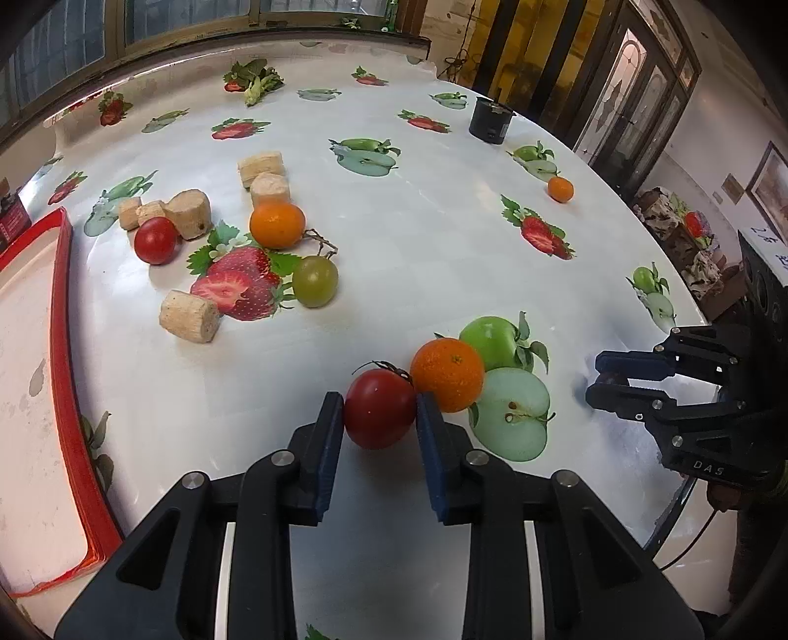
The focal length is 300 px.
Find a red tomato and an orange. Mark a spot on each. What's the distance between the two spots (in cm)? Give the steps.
Red tomato: at (379, 409), depth ~ 11.4 cm
Orange: at (447, 373), depth ~ 12.9 cm
Offset in the image plane ~ 3.2 cm
Depth offset = 12.9 - 11.4 = 1.5 cm
Distance = sqrt(offset in the image plane**2 + depth offset**2) = sqrt(3.2**2 + 1.5**2) = 3.5 cm
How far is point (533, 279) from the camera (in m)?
0.219
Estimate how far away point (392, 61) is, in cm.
51.0
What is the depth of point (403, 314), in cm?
17.8
